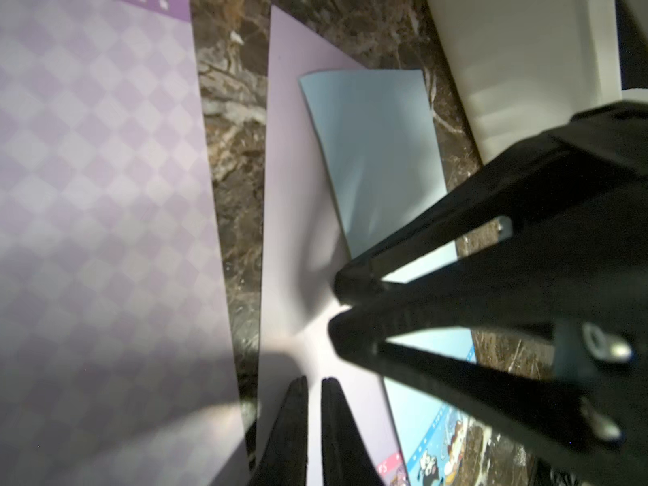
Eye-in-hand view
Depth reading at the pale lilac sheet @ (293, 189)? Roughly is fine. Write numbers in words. Ten centimetres.
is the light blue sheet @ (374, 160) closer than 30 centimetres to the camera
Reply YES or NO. YES.
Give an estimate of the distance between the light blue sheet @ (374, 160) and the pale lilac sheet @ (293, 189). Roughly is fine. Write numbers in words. Five centimetres.
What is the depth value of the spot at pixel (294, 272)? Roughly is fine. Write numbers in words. Ten centimetres.
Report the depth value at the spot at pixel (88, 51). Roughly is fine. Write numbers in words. Six centimetres.
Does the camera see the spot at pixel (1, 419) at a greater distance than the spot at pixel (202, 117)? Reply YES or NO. NO.
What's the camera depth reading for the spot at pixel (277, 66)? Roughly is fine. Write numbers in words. Nine centimetres.
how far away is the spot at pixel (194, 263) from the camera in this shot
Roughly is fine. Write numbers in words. Eight centimetres.
